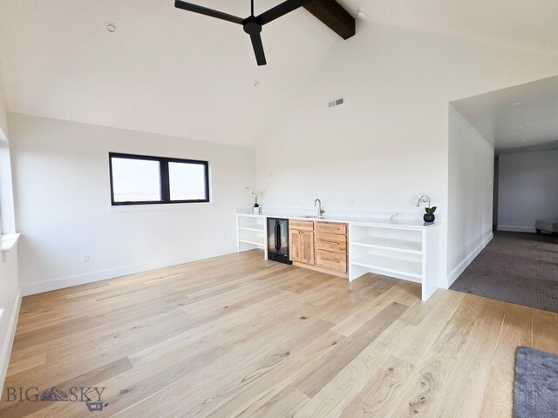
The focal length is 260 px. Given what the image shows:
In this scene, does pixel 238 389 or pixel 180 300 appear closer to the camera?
pixel 238 389

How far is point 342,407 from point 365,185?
3.21 m

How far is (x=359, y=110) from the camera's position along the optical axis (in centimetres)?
411

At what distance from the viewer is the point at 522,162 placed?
26.0 ft

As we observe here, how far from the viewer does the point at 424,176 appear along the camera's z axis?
352 cm

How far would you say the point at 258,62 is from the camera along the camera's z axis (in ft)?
9.52

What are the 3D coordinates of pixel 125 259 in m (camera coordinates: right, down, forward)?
(-2.53, 0.84, 4.21)

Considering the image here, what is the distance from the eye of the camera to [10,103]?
314 centimetres

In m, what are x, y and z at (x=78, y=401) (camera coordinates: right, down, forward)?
(-1.28, 1.23, 1.63)

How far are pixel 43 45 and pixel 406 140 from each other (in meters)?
4.48

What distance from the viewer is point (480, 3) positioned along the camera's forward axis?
2.31 metres

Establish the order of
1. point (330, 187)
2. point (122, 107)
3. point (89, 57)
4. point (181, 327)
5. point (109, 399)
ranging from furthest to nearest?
point (330, 187) → point (122, 107) → point (89, 57) → point (181, 327) → point (109, 399)

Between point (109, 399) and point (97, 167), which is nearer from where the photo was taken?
point (109, 399)

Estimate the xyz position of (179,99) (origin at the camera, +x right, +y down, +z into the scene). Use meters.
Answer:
(-1.57, -1.72, 4.05)

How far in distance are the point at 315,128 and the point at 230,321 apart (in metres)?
3.64

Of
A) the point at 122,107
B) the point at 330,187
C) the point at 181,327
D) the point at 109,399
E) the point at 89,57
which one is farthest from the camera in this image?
the point at 330,187

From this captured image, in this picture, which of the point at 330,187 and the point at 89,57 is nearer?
the point at 89,57

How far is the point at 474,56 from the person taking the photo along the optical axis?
2.95 meters

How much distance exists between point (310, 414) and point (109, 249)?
3.88 metres

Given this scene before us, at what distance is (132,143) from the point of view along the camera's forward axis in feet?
13.9

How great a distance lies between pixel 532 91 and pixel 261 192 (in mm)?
4623

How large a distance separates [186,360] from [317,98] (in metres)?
4.39

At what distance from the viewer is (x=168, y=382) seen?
1774mm
